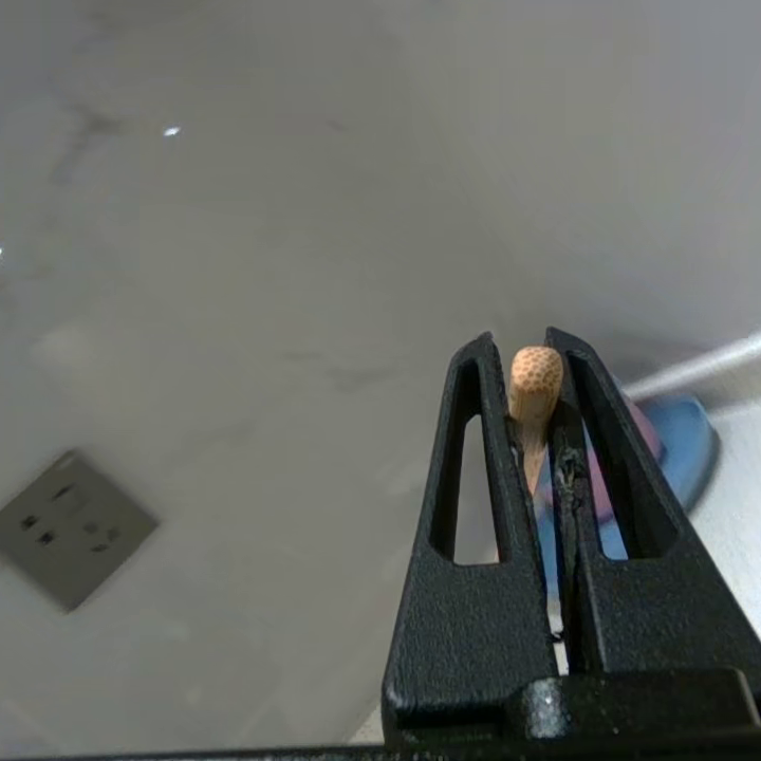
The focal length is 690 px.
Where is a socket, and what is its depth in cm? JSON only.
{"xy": [66, 529], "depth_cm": 50.2}
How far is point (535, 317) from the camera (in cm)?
65.1
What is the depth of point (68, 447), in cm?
51.2
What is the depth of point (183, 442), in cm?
54.5
